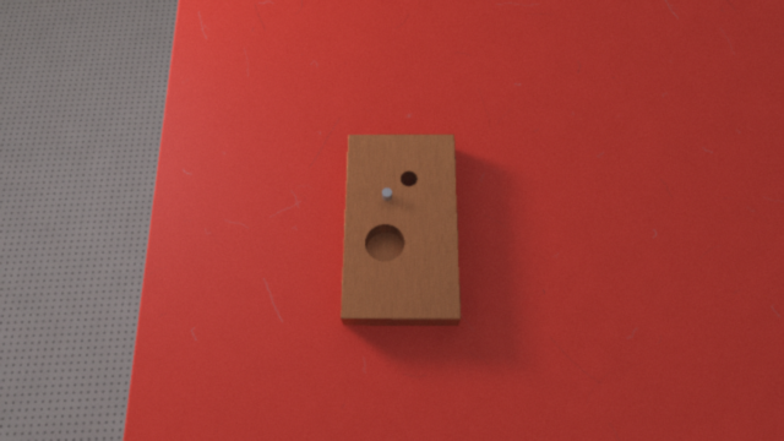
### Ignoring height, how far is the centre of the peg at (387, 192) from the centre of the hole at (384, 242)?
3 centimetres

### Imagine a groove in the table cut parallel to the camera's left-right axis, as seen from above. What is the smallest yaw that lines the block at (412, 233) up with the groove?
89°

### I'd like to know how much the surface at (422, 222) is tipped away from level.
0°

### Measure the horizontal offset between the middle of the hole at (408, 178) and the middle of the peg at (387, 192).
2 centimetres

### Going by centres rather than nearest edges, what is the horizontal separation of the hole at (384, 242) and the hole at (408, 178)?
5 centimetres

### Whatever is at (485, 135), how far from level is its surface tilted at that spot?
0°

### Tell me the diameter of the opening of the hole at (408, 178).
1 centimetre

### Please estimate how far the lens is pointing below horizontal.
68°

